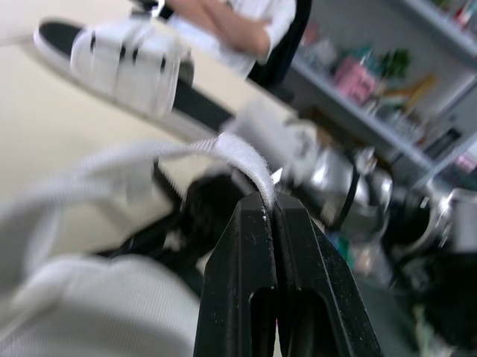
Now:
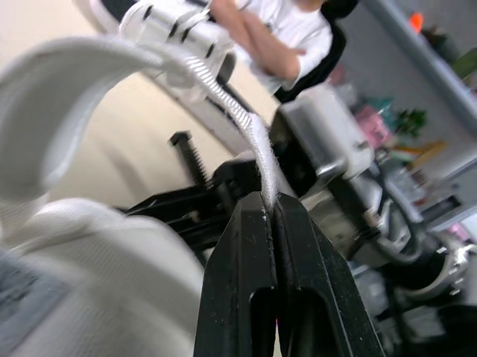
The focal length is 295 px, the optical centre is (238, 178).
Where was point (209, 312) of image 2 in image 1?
on the gripper
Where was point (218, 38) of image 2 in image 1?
[168, 48]
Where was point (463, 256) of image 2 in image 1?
[448, 205]
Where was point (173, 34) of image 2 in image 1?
[123, 56]
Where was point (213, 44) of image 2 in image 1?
[164, 57]
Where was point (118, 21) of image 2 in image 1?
[67, 56]
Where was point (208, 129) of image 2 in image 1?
[183, 137]
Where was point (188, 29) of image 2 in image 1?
[137, 50]
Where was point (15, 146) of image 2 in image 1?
out of view
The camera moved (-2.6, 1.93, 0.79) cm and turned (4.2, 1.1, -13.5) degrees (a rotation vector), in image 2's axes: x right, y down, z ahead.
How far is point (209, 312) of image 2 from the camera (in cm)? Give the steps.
In image 1: it moves with the camera, so can't triangulate
Depth ≈ 5.7 cm
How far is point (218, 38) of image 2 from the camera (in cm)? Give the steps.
In image 1: (168, 48)
Lens distortion: small
Without the rotation = (168, 48) rotated by (-4.2, -1.1, 13.5) degrees = (193, 60)
Parallax in x = 193 - 218 = -25 px
Pixels from centre = 193 - 238 = -45 px
Depth = (focal length * move right - pixels from centre * move ahead) / parallax = (295 * (-2.6) - (-45) * 0.79) / (-25) = (-767 - (-35.55)) / (-25) = -731.45 / (-25) = 29.3 cm
